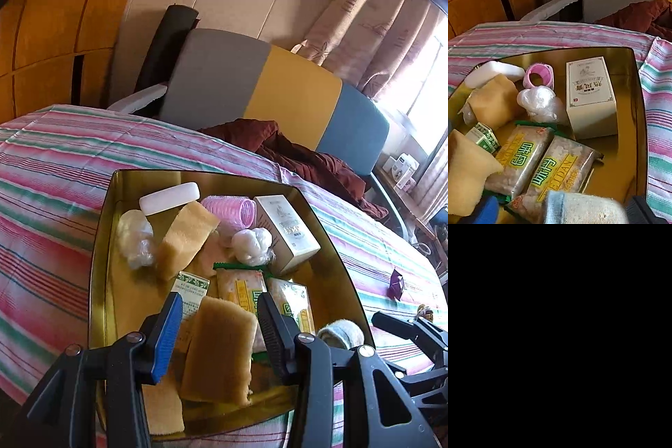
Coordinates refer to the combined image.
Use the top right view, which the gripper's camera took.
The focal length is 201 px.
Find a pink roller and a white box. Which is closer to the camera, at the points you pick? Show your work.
Pink roller: at (537, 76), depth ≈ 25.7 cm
White box: at (590, 98), depth ≈ 20.4 cm
Comparison: 20.4 < 25.7
Closer to the camera: white box
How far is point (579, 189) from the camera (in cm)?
18.7
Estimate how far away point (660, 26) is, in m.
0.438
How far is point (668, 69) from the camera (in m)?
0.295
